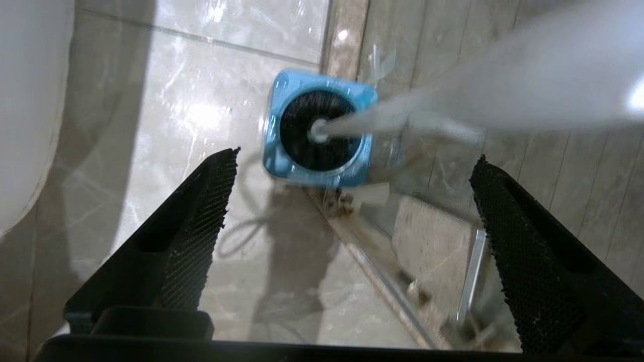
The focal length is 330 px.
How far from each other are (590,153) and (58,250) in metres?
0.82

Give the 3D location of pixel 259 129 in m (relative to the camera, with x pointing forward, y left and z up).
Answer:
(0.455, 0.087, 0.073)

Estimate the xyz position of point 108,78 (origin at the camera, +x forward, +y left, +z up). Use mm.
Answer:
(411, 269, 131)

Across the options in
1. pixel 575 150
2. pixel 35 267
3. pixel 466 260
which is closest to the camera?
pixel 466 260

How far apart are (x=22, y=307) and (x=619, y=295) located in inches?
23.46

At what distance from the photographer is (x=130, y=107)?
16.53 inches

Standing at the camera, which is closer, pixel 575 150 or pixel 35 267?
pixel 35 267

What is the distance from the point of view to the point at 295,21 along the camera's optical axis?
44.1 cm

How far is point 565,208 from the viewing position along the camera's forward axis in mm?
547

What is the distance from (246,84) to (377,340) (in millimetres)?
457

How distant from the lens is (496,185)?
4.04 inches

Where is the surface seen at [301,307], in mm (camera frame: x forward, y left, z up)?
(514, 32, -199)

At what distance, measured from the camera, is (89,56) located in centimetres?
40.3

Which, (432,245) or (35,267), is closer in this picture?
(432,245)

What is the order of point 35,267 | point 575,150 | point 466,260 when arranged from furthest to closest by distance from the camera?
point 575,150 → point 35,267 → point 466,260

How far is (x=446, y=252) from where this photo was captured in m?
0.20

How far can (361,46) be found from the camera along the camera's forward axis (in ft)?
1.40

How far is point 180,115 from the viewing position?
43.3cm

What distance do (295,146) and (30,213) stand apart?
37.1 cm

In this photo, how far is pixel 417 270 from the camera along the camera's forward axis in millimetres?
223

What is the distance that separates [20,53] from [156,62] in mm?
130

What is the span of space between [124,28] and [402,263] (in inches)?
16.96

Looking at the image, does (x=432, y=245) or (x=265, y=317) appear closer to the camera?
(x=432, y=245)
